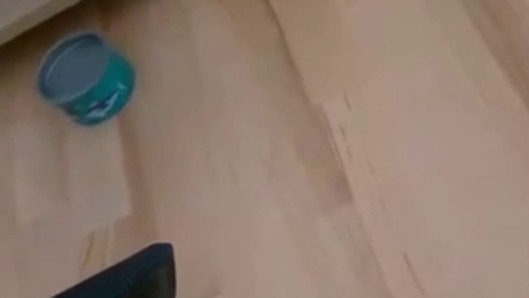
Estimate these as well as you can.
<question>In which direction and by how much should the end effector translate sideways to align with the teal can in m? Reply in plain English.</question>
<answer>About 0.177m to the left.</answer>
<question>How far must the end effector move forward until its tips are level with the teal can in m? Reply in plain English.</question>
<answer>Something like 0.293m.</answer>
